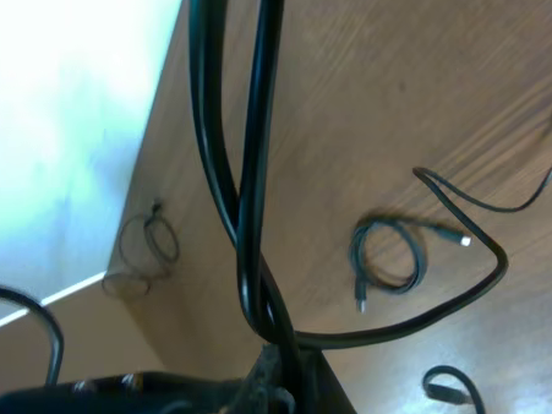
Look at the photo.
- Distance of the spot at (x=96, y=211) from the lens? [millimetres]
= 816
- Distance of the spot at (x=69, y=321) from the lens? [millimetres]
= 989
- Distance of the spot at (x=424, y=104) from the lens? [millimetres]
= 353
- Distance of the spot at (x=48, y=49) from the lens? [millimetres]
= 488
- Distance of the spot at (x=544, y=104) from the lens? [millimetres]
= 290
- Distance of the spot at (x=388, y=14) from the lens? [millimetres]
= 349
- Distance between the spot at (x=351, y=396) and the spot at (x=424, y=104) please
[millimetres]
= 416
